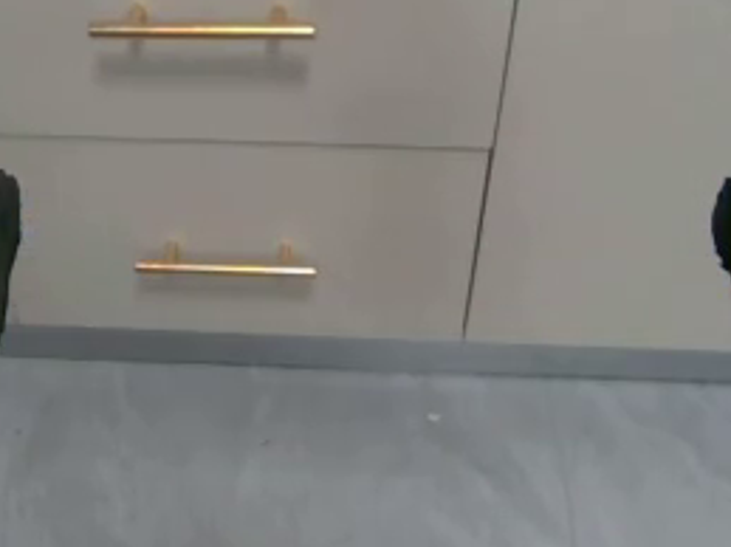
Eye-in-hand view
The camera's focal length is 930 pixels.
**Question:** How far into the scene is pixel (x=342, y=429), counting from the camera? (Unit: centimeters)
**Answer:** The camera is 88.9 centimeters from pixel (x=342, y=429).

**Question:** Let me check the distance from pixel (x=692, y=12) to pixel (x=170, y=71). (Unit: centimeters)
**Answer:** Roughly 36.7 centimeters in a straight line.

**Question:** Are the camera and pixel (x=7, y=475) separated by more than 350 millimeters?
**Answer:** yes

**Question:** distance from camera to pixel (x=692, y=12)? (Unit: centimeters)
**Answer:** Maybe 63.9 centimeters.

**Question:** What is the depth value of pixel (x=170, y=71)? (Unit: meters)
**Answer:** Depth: 0.651 meters.

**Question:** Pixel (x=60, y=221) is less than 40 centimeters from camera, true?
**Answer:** no

